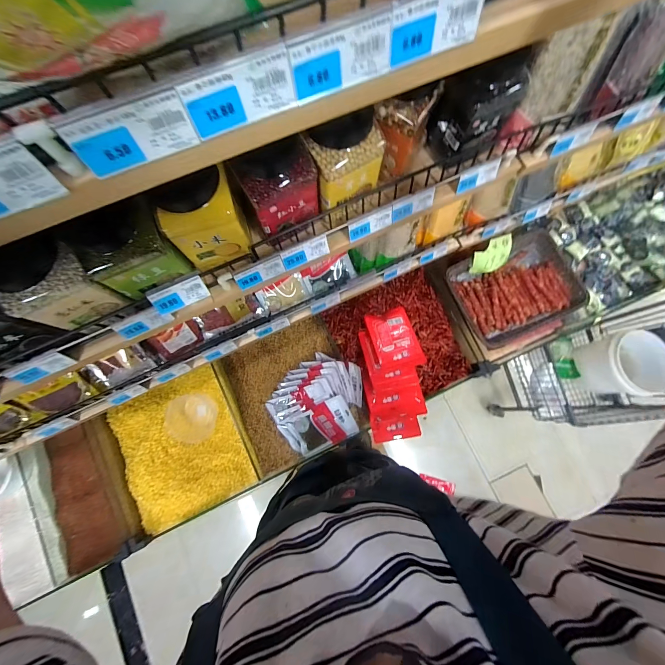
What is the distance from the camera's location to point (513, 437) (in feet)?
5.784

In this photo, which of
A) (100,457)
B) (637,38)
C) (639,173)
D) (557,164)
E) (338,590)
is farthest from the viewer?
(639,173)

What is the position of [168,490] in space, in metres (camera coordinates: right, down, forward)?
(-0.492, 0.472, 0.961)

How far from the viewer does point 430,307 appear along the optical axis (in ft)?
3.659

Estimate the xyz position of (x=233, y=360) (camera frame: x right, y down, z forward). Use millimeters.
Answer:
(-353, 99, 1144)

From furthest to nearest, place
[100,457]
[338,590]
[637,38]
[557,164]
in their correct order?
[100,457] → [557,164] → [637,38] → [338,590]

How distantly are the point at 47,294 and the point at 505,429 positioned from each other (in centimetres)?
198.7

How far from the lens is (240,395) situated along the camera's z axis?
1124 mm

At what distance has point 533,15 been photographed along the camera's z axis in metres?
0.278

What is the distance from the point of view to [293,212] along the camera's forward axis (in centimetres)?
49.8

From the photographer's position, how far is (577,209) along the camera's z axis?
4.252ft

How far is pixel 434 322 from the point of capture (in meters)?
1.116

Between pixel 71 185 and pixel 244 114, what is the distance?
0.141 m

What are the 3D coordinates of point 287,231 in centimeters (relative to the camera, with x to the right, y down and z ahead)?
(-7.4, -16.6, 52.7)

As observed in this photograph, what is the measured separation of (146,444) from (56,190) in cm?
97.2

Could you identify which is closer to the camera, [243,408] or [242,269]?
[242,269]

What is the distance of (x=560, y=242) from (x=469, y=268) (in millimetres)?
480

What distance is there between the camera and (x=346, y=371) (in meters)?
1.023

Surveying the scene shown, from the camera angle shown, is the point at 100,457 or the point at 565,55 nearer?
the point at 565,55

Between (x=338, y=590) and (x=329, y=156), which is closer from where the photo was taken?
(x=338, y=590)

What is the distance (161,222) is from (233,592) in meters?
0.417

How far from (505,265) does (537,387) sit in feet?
1.752

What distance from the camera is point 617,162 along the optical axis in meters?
0.860
